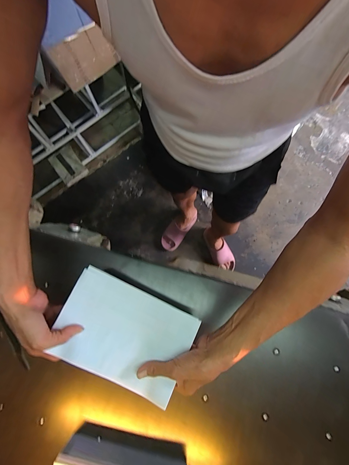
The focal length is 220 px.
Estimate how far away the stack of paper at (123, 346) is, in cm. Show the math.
Opposite edges: (53, 324), (175, 384)
Physical size ≈ 22.6 cm
Apparent size = √((175 - 53)² + (384 - 324)²) = 136 px
Depth = focal length · physical size / apparent size = 220 · 22.6 / 136 = 36.6 cm
